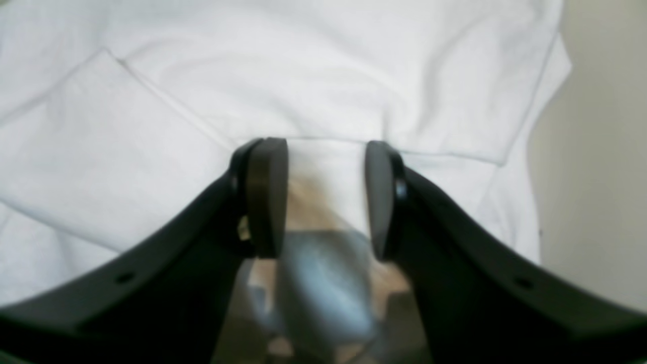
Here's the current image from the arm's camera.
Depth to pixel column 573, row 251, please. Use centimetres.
Its depth is about 11.9 cm.
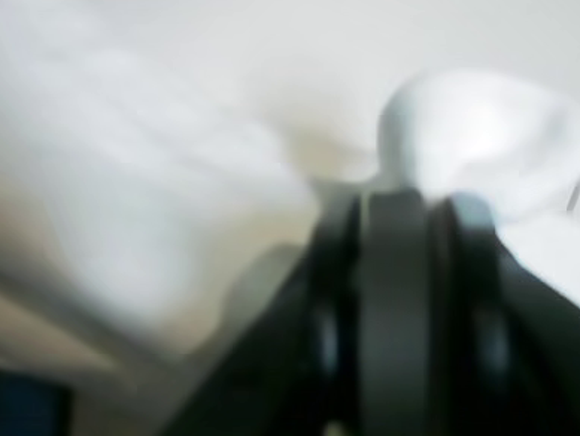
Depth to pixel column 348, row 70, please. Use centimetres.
Its depth is about 18.9 cm.
